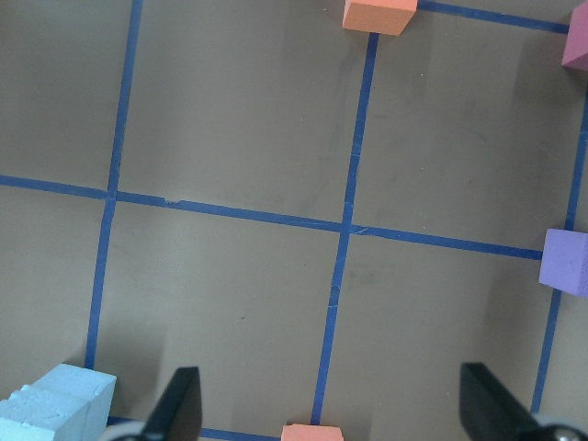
**Camera-to-spot at (328, 16) range? Reply in plain English.**
From the lens, the spot at (328, 16) is about 43.4cm away.

**What's the camera depth reading for the spot at (96, 74)? Reply in plain English.**
The z-distance from the camera to the spot at (96, 74) is 43.2cm.

**How far away from the viewer does the spot at (521, 400) sit? Reply in plain English.**
The depth of the spot at (521, 400) is 46.2cm.

**Range to the spot at (236, 42)? Reply in plain English.**
The scene depth at the spot at (236, 42) is 43.3cm.

**Please report the distance between the lens and the spot at (10, 325). Reply in plain English.**
The depth of the spot at (10, 325) is 44.3cm.

**How far back from the lens is the spot at (52, 120)? Reply in plain English.**
Seen from the camera, the spot at (52, 120) lies at a depth of 43.3cm.

**Tell me the distance from the viewpoint to the spot at (216, 230). Reply in plain English.**
The range from the camera to the spot at (216, 230) is 44.3cm.

